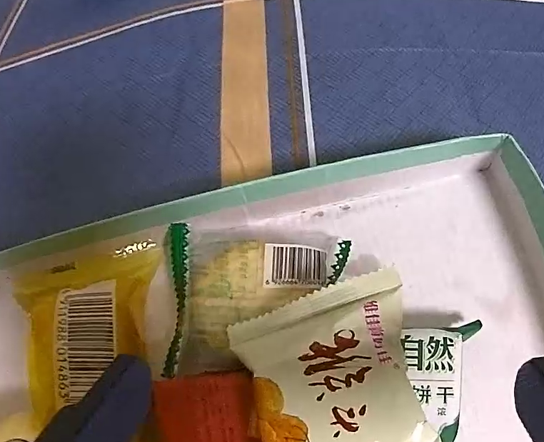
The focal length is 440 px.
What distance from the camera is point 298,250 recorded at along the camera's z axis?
0.173 metres

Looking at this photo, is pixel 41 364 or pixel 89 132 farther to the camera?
pixel 89 132

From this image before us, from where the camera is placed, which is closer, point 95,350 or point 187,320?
point 95,350

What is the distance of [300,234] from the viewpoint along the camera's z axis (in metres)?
0.195

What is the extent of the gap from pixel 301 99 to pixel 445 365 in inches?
5.87

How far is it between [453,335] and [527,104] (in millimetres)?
145

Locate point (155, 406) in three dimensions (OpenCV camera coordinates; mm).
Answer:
(-45, 69, 151)

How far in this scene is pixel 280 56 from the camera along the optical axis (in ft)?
0.776

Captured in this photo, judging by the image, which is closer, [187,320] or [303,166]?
[187,320]

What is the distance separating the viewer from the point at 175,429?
0.147 meters

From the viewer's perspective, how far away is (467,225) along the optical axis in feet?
0.616

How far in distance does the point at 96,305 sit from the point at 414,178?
14.5 cm

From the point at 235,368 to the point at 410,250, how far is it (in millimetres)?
91

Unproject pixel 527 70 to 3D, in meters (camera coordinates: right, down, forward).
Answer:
(0.149, -0.091, 0.217)

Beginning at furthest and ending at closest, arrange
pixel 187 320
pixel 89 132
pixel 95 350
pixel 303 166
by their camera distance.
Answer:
pixel 89 132, pixel 303 166, pixel 187 320, pixel 95 350

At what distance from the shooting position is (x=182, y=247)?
18.7cm

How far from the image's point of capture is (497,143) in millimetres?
175

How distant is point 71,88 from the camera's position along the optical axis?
25.2cm

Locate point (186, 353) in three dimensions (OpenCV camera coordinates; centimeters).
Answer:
(-3.5, 5.3, 17.1)

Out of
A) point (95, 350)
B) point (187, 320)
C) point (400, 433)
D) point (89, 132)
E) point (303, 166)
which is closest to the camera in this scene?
point (400, 433)

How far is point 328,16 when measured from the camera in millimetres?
245

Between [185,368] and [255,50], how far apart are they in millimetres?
175

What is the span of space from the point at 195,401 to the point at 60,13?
0.995ft
